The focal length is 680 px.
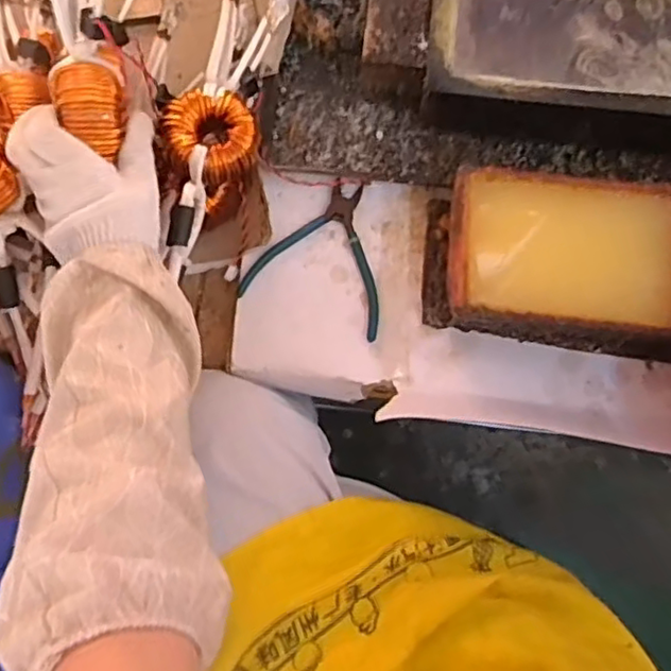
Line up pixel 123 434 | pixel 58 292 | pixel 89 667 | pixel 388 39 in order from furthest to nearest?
pixel 388 39, pixel 58 292, pixel 123 434, pixel 89 667

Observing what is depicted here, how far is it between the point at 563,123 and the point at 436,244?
157 mm

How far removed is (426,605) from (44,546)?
0.990ft

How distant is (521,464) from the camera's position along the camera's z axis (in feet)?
4.176

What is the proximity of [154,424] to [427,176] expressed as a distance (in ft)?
1.141

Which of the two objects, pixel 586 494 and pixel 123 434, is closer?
pixel 123 434

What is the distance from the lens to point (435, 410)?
54.2 centimetres

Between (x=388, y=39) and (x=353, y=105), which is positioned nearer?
(x=388, y=39)

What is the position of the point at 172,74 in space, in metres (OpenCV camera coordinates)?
(-0.166, -0.265, 0.665)

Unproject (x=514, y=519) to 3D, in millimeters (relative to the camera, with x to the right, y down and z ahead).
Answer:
(336, 342, 1310)

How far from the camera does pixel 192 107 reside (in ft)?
1.798

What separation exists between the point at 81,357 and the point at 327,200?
289 millimetres

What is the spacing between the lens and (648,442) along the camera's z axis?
563 mm

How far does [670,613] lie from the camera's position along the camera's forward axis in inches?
50.19

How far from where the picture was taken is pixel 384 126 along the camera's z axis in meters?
0.632

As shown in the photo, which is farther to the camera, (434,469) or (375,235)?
(434,469)

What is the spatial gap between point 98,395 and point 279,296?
226mm

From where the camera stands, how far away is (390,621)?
20.66 inches

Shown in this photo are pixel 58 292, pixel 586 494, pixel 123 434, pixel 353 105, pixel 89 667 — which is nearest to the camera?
pixel 89 667

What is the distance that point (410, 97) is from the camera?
24.91 inches

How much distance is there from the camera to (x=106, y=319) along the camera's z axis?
0.421 meters

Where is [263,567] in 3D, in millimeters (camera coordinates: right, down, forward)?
(-54, 171, 523)

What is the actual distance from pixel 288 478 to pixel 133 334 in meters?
0.190
